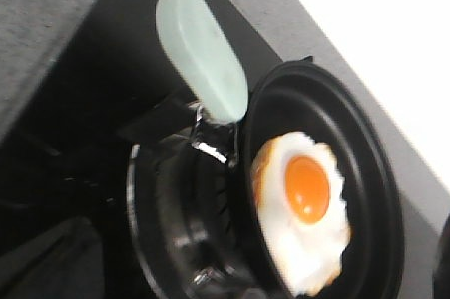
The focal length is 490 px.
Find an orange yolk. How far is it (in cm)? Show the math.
Location: (308, 188)
Opposite edges: (308, 156), (308, 223)
Size in the image = 223 − 156 = 67 px
Actual size ≈ 4.1 cm
Distance = focal length × actual size ÷ size in the image = 490 × 4.1 ÷ 67 = 30.0 cm
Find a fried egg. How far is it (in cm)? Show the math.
Location: (302, 208)
Opposite edges: (291, 131), (313, 295)
Size in the image = √((313 − 291)² + (295 − 131)²) = 165 px
Actual size ≈ 9.8 cm
Distance = focal length × actual size ÷ size in the image = 490 × 9.8 ÷ 165 = 29.1 cm
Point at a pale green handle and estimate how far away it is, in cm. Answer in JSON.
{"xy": [202, 54], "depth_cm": 19.1}
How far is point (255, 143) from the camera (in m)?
0.28
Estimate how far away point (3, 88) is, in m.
0.24
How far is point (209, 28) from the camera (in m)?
0.20
